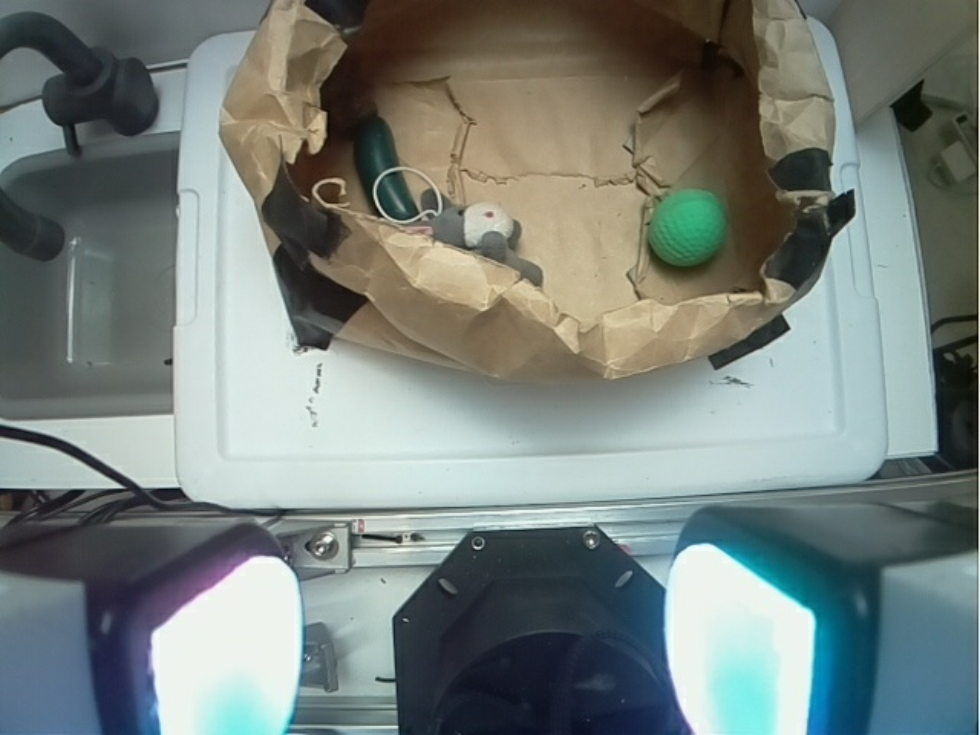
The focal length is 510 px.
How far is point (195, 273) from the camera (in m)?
0.302
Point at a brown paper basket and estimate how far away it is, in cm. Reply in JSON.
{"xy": [643, 336], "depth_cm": 19.0}
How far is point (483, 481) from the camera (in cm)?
29.0
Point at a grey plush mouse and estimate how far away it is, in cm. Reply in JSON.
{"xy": [476, 228], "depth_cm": 25.3}
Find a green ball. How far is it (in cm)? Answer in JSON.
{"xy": [686, 225], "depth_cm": 27.0}
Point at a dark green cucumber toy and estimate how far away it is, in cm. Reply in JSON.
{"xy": [382, 167], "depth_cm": 27.8}
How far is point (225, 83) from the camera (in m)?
0.310
